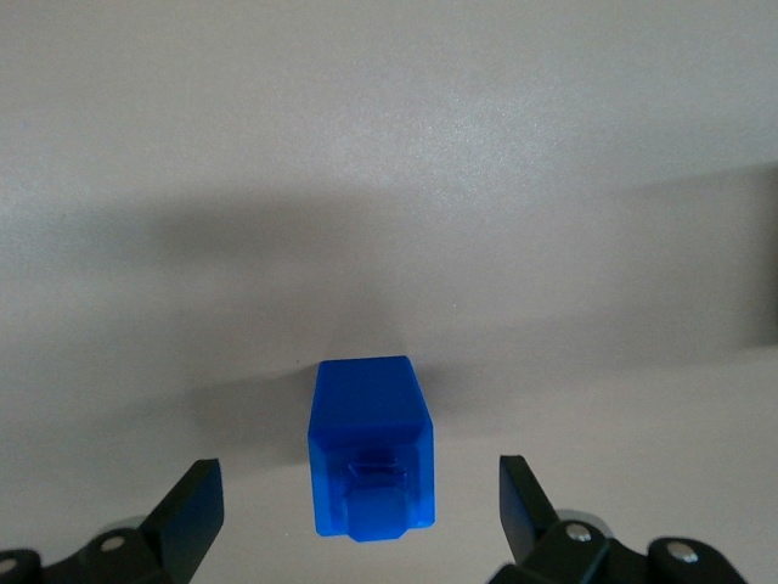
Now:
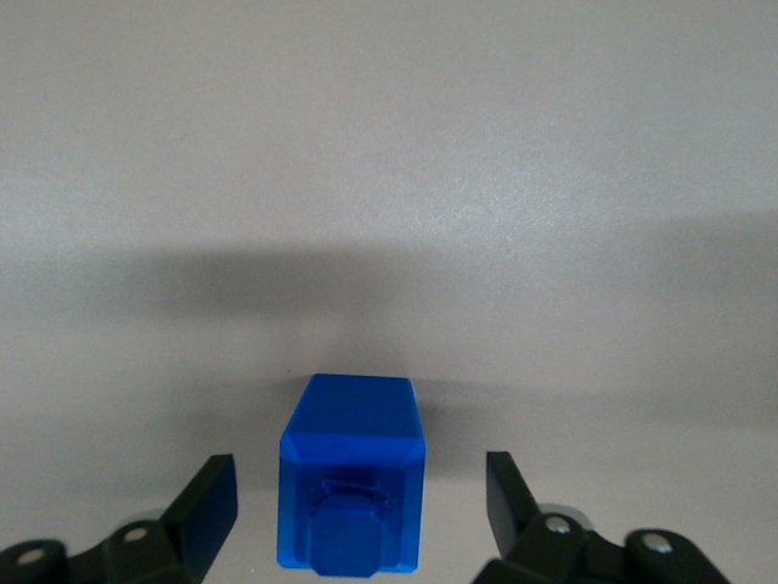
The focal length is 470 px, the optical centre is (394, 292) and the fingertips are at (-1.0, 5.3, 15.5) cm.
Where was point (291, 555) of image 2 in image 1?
[329, 527]
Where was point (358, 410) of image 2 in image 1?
[368, 396]
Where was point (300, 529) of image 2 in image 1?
[335, 504]
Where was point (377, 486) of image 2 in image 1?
[396, 463]
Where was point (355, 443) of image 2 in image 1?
[372, 429]
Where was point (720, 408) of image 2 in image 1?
[682, 350]
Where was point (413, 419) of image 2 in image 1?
[419, 400]
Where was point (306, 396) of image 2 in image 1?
[319, 390]
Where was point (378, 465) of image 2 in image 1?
[395, 445]
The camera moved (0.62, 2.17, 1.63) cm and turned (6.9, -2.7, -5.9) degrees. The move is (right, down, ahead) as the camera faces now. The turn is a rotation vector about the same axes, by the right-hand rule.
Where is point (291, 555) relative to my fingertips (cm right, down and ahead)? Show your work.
Same point in image 1: (329, 527)
Lens distortion: small
Without the rotation = (329, 527) rotated by (-6.9, 2.7, 5.9) degrees = (319, 593)
Parallax in y = 593 - 555 = 38 px
Pixels from centre = 593 - 292 = 301 px
Depth = (focal length * move down - pixels from centre * move ahead) / parallax = (470 * 2.17 - 301 * 1.63) / 38 = (1019.9 - 490.63) / 38 = 529.27 / 38 = 13.9 cm
Right of the camera = (x - centre x) * depth / focal length = (291 - 394) * 13.9 / 470 = -3.0 cm
Down from the camera = (y - centre y) * depth / focal length = (555 - 292) * 13.9 / 470 = 7.8 cm
From the fingertips = (right, down, depth) - fingertips = (-3.0, 7.8, 13.9) - (-1.0, 5.3, 15.5) = (-2.0, 2.5, -1.6) cm
Between the fingers? no
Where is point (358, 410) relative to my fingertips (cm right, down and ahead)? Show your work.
Same point in image 1: (368, 396)
Lens distortion: small
Without the rotation = (368, 396) rotated by (-6.9, 2.7, 5.9) degrees = (376, 455)
Parallax in y = 455 - 410 = 45 px
Pixels from centre = 455 - 292 = 163 px
Depth = (focal length * move down - pixels from centre * move ahead) / parallax = (470 * 2.17 - 163 * 1.63) / 45 = (1019.9 - 265.69) / 45 = 754.21 / 45 = 16.8 cm
Right of the camera = (x - centre x) * depth / focal length = (358 - 394) * 16.8 / 470 = -1.3 cm
Down from the camera = (y - centre y) * depth / focal length = (410 - 292) * 16.8 / 470 = 4.2 cm
From the fingertips = (right, down, depth) - fingertips = (-1.3, 4.2, 16.8) - (-1.0, 5.3, 15.5) = (-0.3, -1.1, 1.3) cm
Between the fingers? maybe
